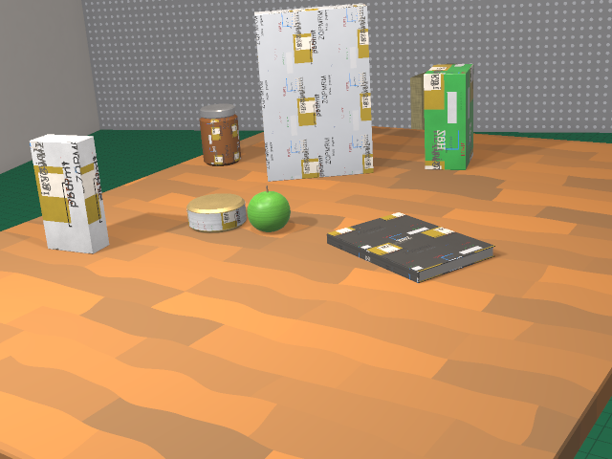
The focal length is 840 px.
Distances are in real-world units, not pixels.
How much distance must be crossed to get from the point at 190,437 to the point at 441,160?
0.835 m

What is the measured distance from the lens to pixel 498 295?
94.1 cm

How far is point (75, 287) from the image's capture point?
103.4cm

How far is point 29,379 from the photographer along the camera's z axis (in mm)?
818

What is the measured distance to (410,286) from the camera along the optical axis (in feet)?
3.205

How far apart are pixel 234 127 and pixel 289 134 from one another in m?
0.165

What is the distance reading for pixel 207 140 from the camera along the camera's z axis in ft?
5.007

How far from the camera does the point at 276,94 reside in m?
1.377

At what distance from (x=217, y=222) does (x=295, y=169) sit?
275 millimetres

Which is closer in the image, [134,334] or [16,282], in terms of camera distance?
[134,334]

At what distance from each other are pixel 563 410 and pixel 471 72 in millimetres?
828

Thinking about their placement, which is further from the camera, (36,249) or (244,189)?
(244,189)

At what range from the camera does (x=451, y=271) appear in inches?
39.76

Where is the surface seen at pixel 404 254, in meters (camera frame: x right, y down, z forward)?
(0.119, 0.031, 1.032)

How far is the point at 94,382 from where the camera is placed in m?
0.806

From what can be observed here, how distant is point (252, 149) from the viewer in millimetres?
1646

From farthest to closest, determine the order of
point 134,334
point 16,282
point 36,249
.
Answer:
point 36,249, point 16,282, point 134,334

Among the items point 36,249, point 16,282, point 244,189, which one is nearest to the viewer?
point 16,282

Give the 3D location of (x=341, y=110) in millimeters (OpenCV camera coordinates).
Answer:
(59, -196, 1394)

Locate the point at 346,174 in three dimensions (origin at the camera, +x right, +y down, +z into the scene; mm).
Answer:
(69, -93, 1431)

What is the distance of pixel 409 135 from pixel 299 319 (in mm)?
840

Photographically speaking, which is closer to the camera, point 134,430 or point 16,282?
point 134,430

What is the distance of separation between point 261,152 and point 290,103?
0.250 metres
